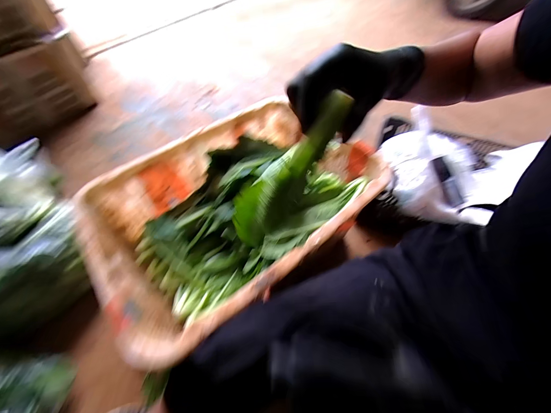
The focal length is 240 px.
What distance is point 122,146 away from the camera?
1308mm

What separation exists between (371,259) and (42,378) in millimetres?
851

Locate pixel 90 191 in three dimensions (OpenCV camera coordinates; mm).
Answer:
(-457, -37, 587)

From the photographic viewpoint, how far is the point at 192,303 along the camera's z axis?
0.60 metres

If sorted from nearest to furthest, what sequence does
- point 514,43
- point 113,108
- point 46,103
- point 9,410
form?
point 514,43 → point 9,410 → point 46,103 → point 113,108

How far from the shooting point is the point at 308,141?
21.9cm

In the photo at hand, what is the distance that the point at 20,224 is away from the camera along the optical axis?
0.66m

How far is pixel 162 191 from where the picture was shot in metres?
0.74

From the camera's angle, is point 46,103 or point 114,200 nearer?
point 114,200

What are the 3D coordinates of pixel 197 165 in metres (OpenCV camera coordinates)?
(-0.250, -0.132, 0.761)

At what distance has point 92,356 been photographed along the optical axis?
70.5cm

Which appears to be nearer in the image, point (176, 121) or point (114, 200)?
point (114, 200)

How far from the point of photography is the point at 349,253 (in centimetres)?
86.6

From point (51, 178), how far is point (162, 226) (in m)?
0.57

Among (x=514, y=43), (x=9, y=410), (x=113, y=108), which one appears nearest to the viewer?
(x=514, y=43)

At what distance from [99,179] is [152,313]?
36.3 centimetres

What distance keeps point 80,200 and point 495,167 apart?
1352mm

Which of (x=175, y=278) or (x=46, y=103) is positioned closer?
(x=175, y=278)

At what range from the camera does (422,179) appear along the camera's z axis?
73.3 cm

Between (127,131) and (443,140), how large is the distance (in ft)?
5.00

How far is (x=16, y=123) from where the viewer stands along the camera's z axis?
1365mm

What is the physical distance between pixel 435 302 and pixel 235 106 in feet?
4.97

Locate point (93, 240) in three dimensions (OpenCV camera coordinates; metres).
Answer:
(-0.391, 0.074, 0.511)
